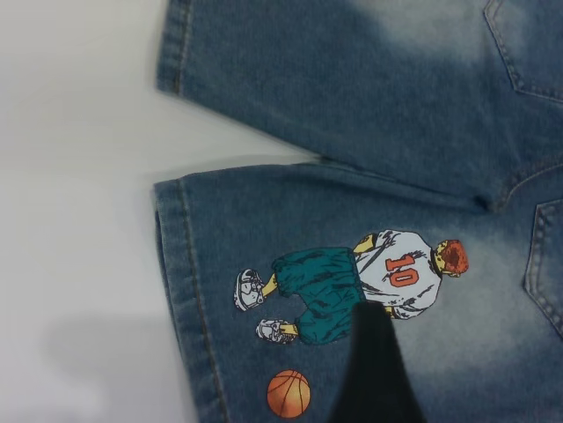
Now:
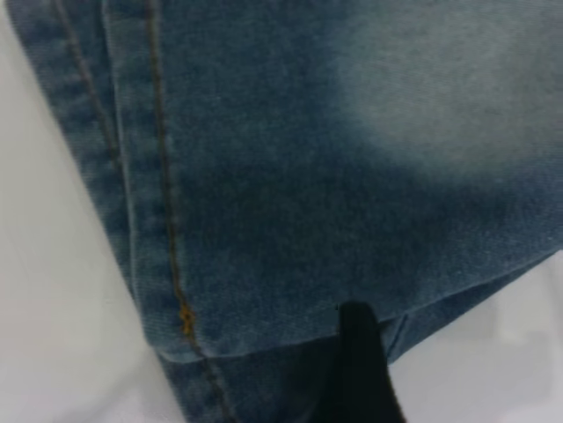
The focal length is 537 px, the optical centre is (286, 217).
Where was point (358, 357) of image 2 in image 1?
on the gripper
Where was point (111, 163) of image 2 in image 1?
out of view
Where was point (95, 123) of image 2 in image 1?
out of view
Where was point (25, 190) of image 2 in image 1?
out of view
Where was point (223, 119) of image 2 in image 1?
out of view
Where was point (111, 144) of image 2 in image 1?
out of view
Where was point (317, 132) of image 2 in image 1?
out of view
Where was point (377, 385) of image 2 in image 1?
on the gripper
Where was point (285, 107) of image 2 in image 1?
out of view
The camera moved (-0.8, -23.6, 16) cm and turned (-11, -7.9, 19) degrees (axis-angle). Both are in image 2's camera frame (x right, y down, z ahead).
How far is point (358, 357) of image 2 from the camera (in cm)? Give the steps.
Match in image 1: it moves with the camera, so can't triangulate
Estimated depth: about 10.0 cm
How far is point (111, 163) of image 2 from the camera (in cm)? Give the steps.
Match in image 1: out of view, so can't triangulate
Estimated depth: about 19.7 cm
